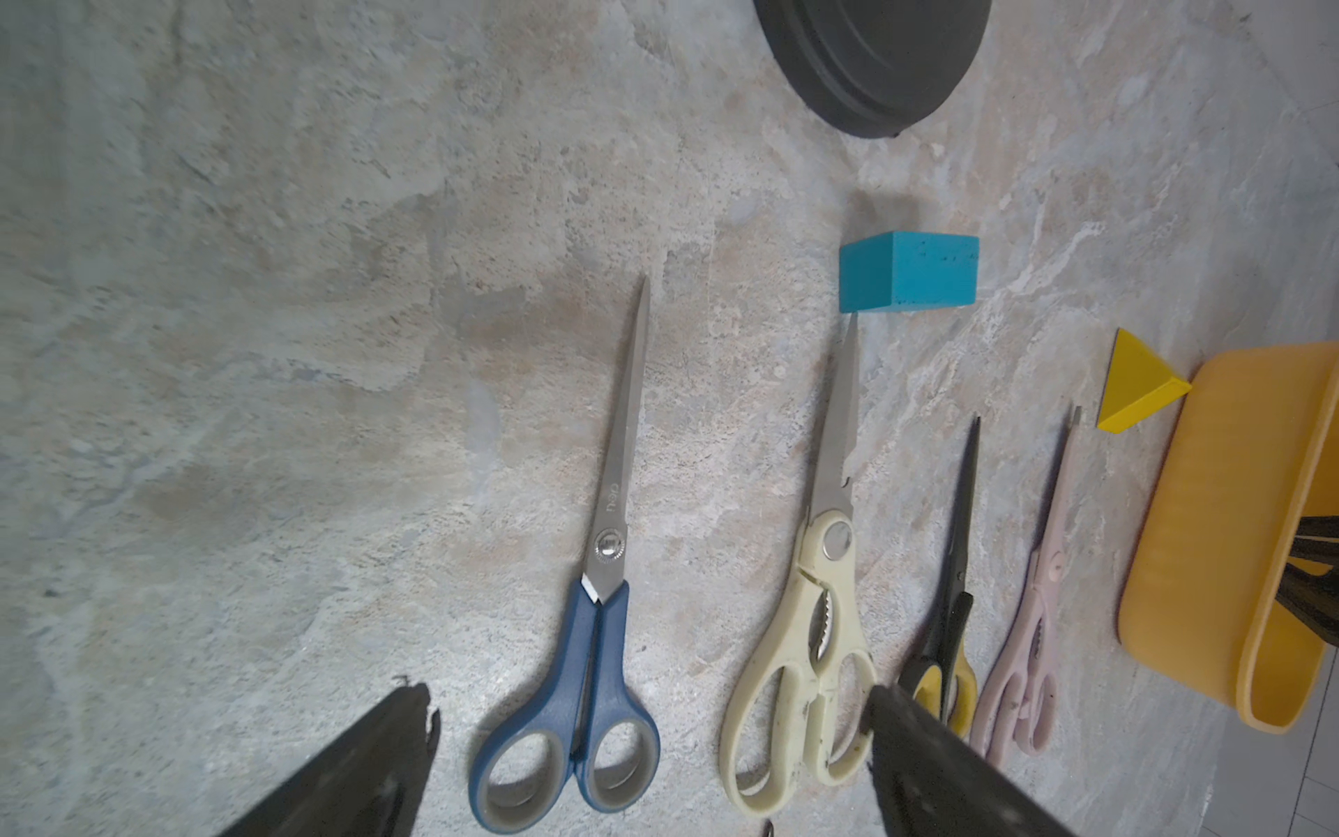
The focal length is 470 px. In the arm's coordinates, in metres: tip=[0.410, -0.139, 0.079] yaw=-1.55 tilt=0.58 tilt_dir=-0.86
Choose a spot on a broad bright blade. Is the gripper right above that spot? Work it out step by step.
Broad bright blade: pixel (607, 542)
Where the gripper would land: (562, 580)
Error right in the picture ≈ 0.014 m
Error up in the picture ≈ 0.011 m
Picture right, in the arm's axes = (cos(yaw), sin(yaw)) = (cos(-1.55), sin(-1.55)) = (0.021, -1.000)
Picture up, in the arm's axes = (-sin(yaw), cos(yaw)) = (1.000, 0.021)
Move = error right · picture right + error up · picture up = 0.014 · (0.021, -1.000) + 0.011 · (1.000, 0.021) = (0.011, -0.014) m
Target = tip + move = (0.410, -0.139) + (0.011, -0.014) = (0.421, -0.153) m
Length of the move = √(0.011² + (-0.014)²) = 0.018 m
Lined up (within 0.02 m)? 0.018 < 0.02, so yes
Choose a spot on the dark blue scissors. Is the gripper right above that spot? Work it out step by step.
Dark blue scissors: pixel (574, 713)
Where the gripper would land: (562, 580)
Error right in the picture ≈ 0.001 m
Error up in the picture ≈ -0.040 m
Picture right, in the arm's axes = (cos(yaw), sin(yaw)) = (cos(-1.55), sin(-1.55)) = (0.021, -1.000)
Picture up, in the arm's axes = (-sin(yaw), cos(yaw)) = (1.000, 0.021)
Move = error right · picture right + error up · picture up = 0.001 · (0.021, -1.000) + (-0.040) · (1.000, 0.021) = (-0.040, -0.002) m
Target = tip + move = (0.410, -0.139) + (-0.040, -0.002) = (0.370, -0.141) m
Length of the move = √((-0.040)² + (-0.002)²) = 0.040 m
Lined up (within 0.02 m)? 0.040 ≥ 0.02, so no
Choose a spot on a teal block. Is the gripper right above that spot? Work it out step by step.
Teal block: pixel (904, 271)
Where the gripper would land: (562, 580)
Error right in the picture ≈ 0.120 m
Error up in the picture ≈ 0.097 m
Picture right, in the arm's axes = (cos(yaw), sin(yaw)) = (cos(-1.55), sin(-1.55)) = (0.021, -1.000)
Picture up, in the arm's axes = (-sin(yaw), cos(yaw)) = (1.000, 0.021)
Move = error right · picture right + error up · picture up = 0.120 · (0.021, -1.000) + 0.097 · (1.000, 0.021) = (0.100, -0.118) m
Target = tip + move = (0.410, -0.139) + (0.100, -0.118) = (0.510, -0.257) m
Length of the move = √(0.100² + (-0.118)²) = 0.155 m
Lined up (within 0.02 m)? 0.155 ≥ 0.02, so no
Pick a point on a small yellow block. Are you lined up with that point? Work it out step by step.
Small yellow block: pixel (1146, 385)
Where the gripper would land: (562, 580)
Error right in the picture ≈ 0.344 m
Error up in the picture ≈ 0.057 m
Picture right, in the arm's axes = (cos(yaw), sin(yaw)) = (cos(-1.55), sin(-1.55)) = (0.021, -1.000)
Picture up, in the arm's axes = (-sin(yaw), cos(yaw)) = (1.000, 0.021)
Move = error right · picture right + error up · picture up = 0.344 · (0.021, -1.000) + 0.057 · (1.000, 0.021) = (0.064, -0.343) m
Target = tip + move = (0.410, -0.139) + (0.064, -0.343) = (0.474, -0.482) m
Length of the move = √(0.064² + (-0.343)²) = 0.349 m
Lined up (within 0.02 m)? 0.349 ≥ 0.02, so no
